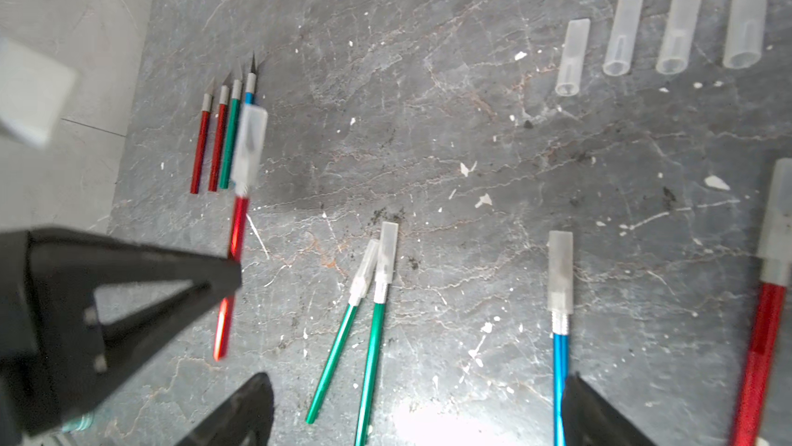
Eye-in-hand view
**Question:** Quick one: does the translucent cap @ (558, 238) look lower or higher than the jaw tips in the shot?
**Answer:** In the shot, the translucent cap @ (558, 238) appears higher than the jaw tips.

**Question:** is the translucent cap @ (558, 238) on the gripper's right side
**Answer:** yes

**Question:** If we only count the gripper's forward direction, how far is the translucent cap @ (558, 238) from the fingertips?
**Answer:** About 86 mm, forward only.

